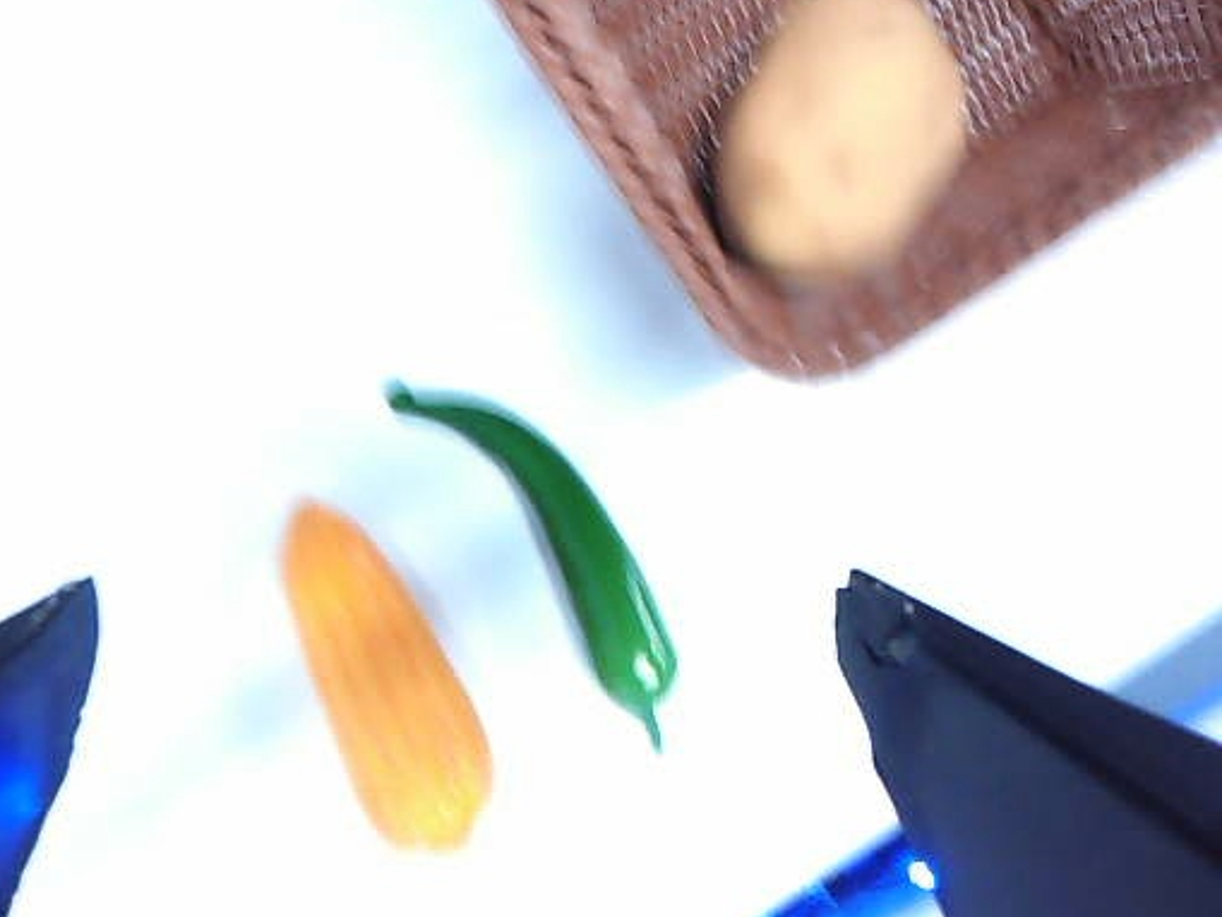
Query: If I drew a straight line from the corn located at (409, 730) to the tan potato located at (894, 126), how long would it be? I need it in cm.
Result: ~26.7 cm
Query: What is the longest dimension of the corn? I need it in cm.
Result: ~13.4 cm
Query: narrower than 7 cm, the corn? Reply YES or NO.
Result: YES
